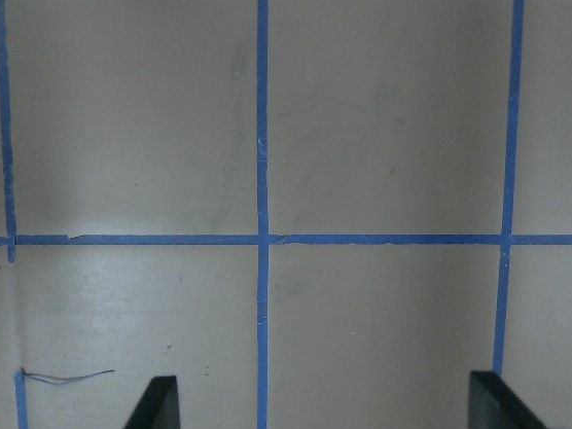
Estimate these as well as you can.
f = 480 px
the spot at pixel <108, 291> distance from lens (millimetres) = 475
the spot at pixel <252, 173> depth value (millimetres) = 461
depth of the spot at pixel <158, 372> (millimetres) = 487
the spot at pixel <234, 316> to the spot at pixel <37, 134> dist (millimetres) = 258
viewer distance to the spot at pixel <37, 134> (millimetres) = 456
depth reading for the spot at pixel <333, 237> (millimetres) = 469
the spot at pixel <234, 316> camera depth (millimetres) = 479
